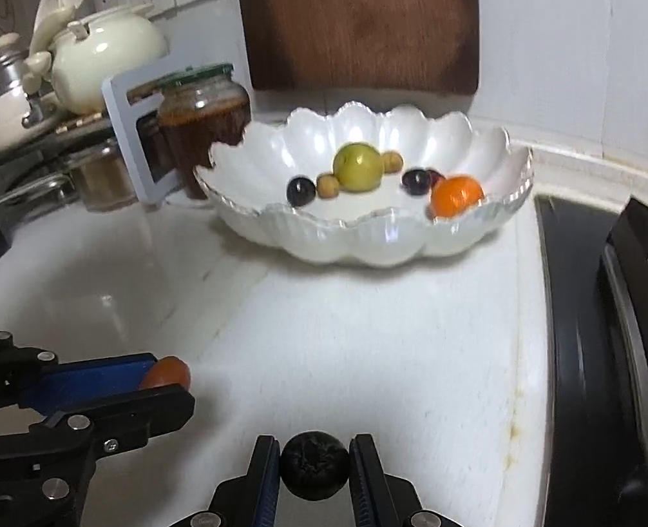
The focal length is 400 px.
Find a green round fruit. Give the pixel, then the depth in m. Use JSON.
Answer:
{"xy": [358, 168], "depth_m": 0.360}

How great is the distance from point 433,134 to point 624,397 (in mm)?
328

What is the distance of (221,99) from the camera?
0.379 metres

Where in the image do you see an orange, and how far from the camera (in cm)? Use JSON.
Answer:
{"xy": [457, 195], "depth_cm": 29.8}

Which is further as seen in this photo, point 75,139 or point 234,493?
point 75,139

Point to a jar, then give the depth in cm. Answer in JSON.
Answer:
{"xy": [205, 121], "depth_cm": 37.6}

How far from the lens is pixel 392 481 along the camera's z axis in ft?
0.290

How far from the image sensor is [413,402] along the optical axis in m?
0.194

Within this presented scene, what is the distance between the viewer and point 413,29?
358mm

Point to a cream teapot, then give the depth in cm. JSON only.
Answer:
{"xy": [102, 57], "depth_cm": 37.6}

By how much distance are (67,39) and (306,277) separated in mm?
423

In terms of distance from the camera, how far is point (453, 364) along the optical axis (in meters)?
0.212

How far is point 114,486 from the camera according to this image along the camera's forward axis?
0.163m

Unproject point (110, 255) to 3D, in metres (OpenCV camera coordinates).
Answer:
(-0.219, -0.017, 0.370)

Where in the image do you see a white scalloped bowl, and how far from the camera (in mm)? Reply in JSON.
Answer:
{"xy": [372, 244], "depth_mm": 238}

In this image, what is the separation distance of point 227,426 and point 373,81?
0.375 meters

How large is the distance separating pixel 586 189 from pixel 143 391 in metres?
0.472

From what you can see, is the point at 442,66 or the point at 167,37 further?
the point at 167,37

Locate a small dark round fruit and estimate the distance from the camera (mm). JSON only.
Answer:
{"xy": [313, 466], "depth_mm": 106}

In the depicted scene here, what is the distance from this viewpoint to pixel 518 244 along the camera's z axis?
308 mm

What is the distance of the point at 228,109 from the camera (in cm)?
38.3

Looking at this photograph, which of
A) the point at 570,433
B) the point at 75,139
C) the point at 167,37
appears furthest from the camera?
the point at 167,37

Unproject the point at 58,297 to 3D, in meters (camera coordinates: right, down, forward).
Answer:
(-0.254, 0.021, 0.320)
